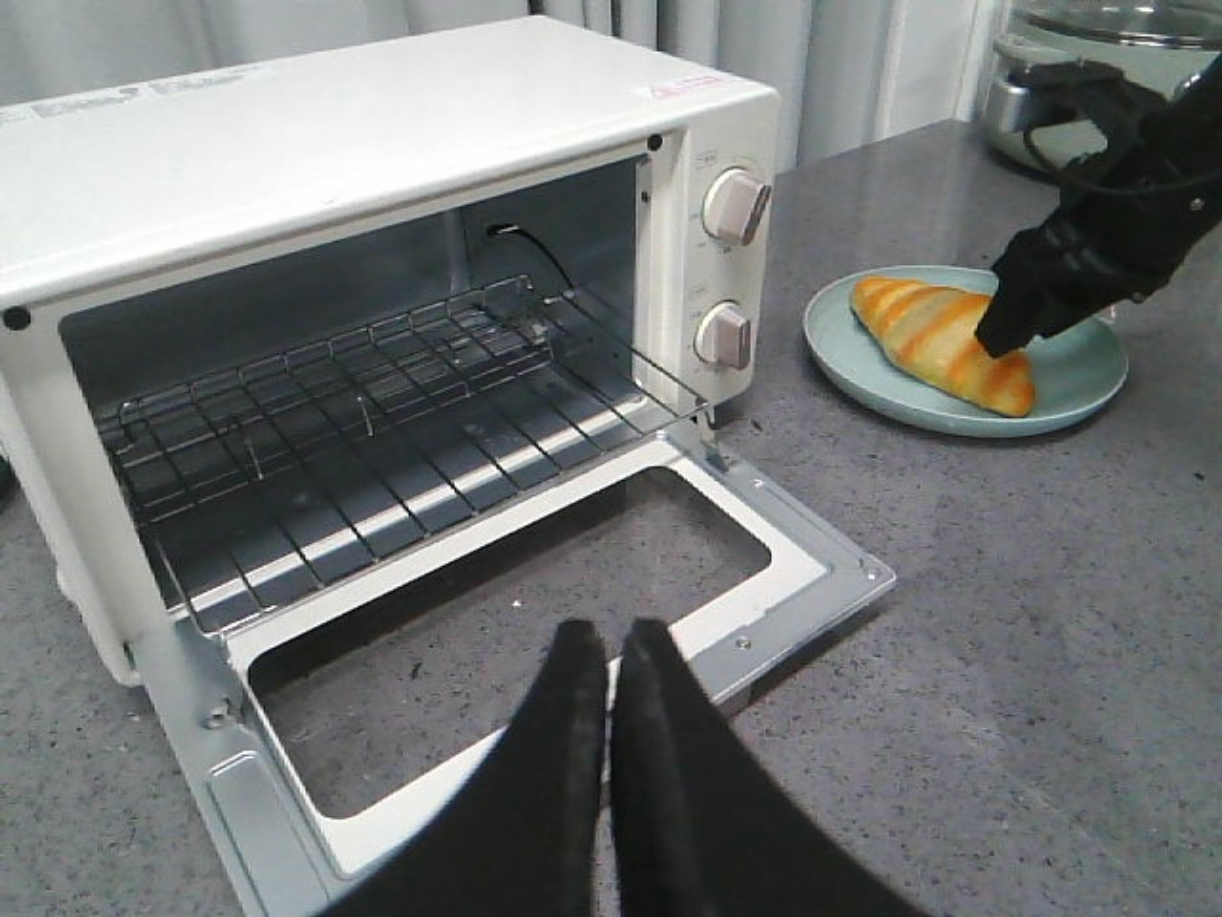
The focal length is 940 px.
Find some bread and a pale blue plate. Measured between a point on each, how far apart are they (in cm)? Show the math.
Bread: pixel (923, 323), depth: about 60.1 cm
Pale blue plate: pixel (1079, 367), depth: about 61.4 cm
Difference in the image plane: about 10.8 cm
Depth difference = 61.4 - 60.1 = 1.3 cm
Straight-line distance = sqrt(difference in the image plane^2 + depth difference^2) = sqrt(10.8^2 + 1.3^2) = 10.9 cm
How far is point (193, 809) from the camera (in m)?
0.37
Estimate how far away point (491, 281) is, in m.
0.57
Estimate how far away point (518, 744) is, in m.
0.08
